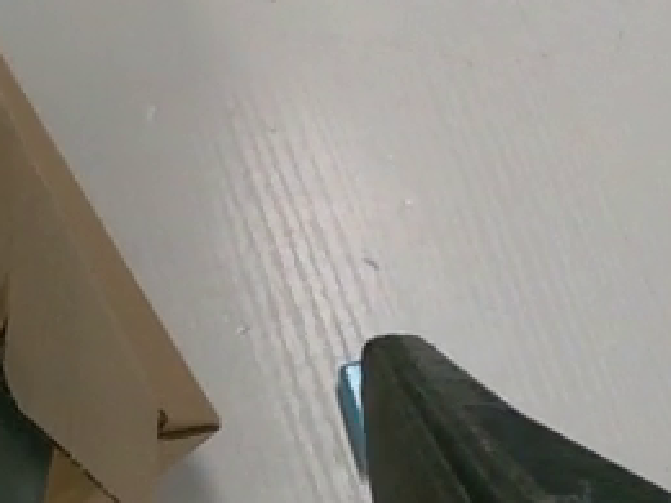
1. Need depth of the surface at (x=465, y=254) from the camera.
Looks like 32.8 cm.
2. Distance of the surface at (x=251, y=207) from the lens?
Maybe 33.2 cm.
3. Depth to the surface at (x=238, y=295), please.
About 32.2 cm from the camera.
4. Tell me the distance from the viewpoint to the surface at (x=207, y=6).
35.9 cm.
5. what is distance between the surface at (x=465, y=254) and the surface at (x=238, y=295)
About 7.3 cm, straight-line.
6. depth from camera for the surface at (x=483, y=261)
Approximately 32.7 cm.
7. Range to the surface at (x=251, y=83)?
That's 34.8 cm.
